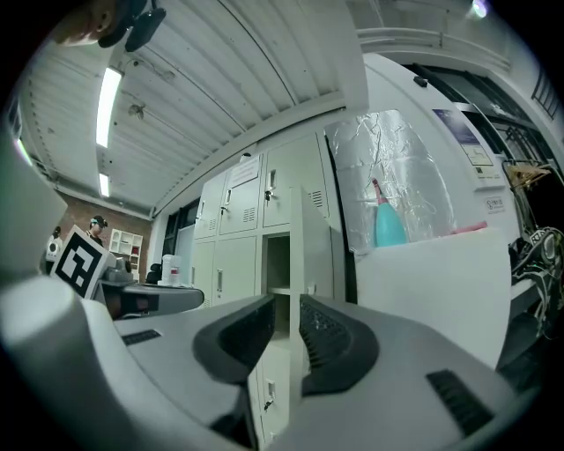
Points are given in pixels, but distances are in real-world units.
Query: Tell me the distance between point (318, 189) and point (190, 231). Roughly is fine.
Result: About 2886 mm
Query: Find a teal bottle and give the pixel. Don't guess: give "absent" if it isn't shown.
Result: (389, 225)
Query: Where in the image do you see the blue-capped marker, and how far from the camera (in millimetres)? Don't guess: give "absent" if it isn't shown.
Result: absent
